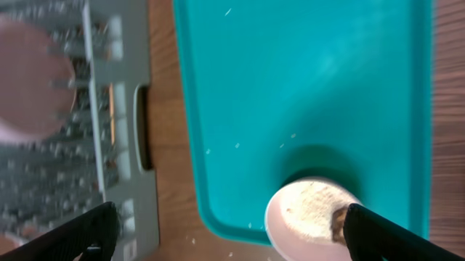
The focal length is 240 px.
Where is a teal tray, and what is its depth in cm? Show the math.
Location: (306, 69)
Edges: (188, 122), (430, 122)
Size in the image = 430 - 188 = 242 px
Actual size: about 30.8 cm
Distance = focal length * actual size / size in the image = 240 * 30.8 / 242 = 30.5 cm
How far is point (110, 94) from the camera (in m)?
0.350
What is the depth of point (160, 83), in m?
0.400
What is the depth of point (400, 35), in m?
0.256
